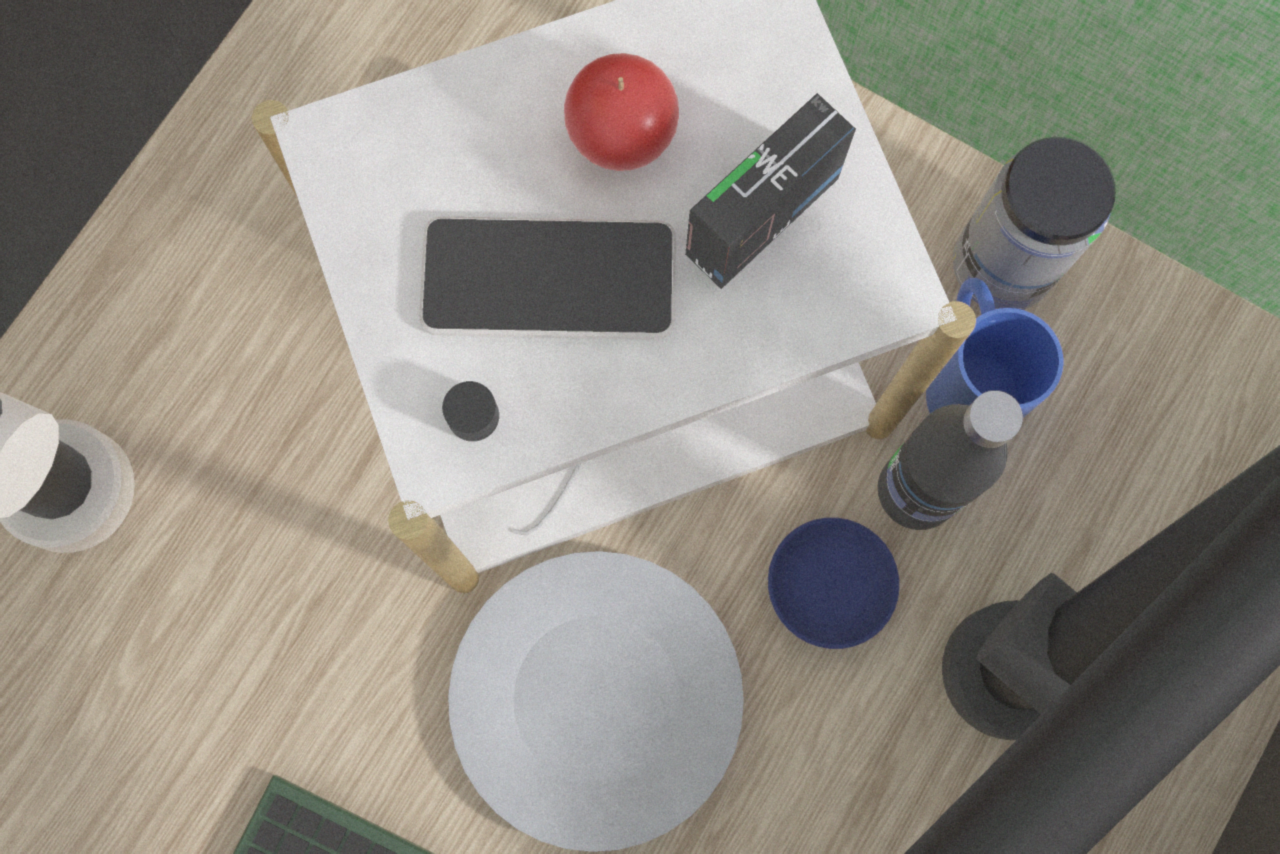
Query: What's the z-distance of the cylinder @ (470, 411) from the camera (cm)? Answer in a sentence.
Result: The cylinder @ (470, 411) has a depth from the camera of 76.6 cm.
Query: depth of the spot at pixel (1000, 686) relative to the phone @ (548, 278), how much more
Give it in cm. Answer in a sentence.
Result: Compared with the phone @ (548, 278), the spot at pixel (1000, 686) is farther from the lens by 14.6 cm.
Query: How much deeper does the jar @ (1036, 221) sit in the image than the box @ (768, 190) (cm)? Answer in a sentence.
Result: Relative to the camera, the jar @ (1036, 221) is deeper than the box @ (768, 190) by 18.7 cm.
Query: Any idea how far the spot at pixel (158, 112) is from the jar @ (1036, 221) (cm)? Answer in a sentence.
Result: Measured point to point, the spot at pixel (158, 112) and the jar @ (1036, 221) are 137.9 cm apart.
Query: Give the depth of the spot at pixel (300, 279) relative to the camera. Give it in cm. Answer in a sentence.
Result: By my estimate, the spot at pixel (300, 279) is 108.0 cm from the camera.
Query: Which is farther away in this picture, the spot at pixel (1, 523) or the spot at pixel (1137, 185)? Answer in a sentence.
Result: Of the pair the spot at pixel (1, 523) and the spot at pixel (1137, 185), the one farther out is the spot at pixel (1137, 185).
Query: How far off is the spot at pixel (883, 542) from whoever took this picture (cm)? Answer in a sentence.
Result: The z-distance from the camera to the spot at pixel (883, 542) is 101.7 cm.
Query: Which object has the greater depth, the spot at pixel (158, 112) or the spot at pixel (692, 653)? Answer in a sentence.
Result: Between the spot at pixel (158, 112) and the spot at pixel (692, 653), the object deeper in the scene is the spot at pixel (158, 112).
